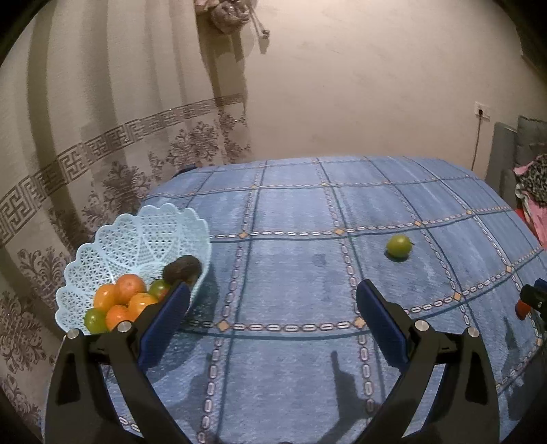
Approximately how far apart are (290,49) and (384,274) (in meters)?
1.084

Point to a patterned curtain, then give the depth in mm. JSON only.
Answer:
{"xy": [103, 154], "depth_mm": 316}

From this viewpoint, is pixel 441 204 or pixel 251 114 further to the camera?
pixel 251 114

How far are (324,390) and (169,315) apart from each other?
0.131 m

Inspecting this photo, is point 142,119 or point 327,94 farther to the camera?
point 327,94

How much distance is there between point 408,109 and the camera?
33.18 inches

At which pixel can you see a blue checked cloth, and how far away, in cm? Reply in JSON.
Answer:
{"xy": [291, 273], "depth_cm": 22.1}

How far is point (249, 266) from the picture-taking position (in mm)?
235

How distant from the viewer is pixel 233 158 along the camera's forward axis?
108.5 centimetres

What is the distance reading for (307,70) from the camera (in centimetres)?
83.2

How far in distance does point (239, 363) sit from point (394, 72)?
4.182ft

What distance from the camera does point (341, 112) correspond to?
0.938m

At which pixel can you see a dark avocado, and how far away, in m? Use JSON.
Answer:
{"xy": [181, 268], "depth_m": 0.173}

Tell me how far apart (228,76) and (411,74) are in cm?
97.0

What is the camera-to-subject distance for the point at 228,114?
93.7cm

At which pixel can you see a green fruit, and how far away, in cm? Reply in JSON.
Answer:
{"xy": [398, 246], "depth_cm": 20.9}

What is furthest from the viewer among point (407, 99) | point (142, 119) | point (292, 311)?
point (407, 99)

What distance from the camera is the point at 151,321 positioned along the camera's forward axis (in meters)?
0.068

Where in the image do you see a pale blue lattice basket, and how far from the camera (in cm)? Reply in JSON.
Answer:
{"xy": [113, 239], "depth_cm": 24.0}

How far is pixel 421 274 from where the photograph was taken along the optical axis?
0.192 m

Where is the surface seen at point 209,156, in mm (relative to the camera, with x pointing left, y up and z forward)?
(216, 235, 686)

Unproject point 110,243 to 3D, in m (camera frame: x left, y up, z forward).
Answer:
(0.232, -0.027, 0.236)
